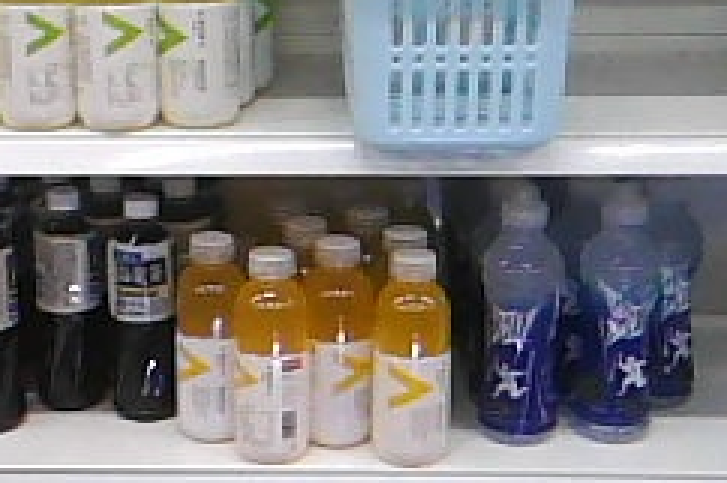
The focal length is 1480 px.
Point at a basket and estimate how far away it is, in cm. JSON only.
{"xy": [458, 4], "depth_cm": 106.8}
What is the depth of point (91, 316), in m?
1.361
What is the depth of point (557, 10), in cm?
107.5
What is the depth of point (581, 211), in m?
1.324
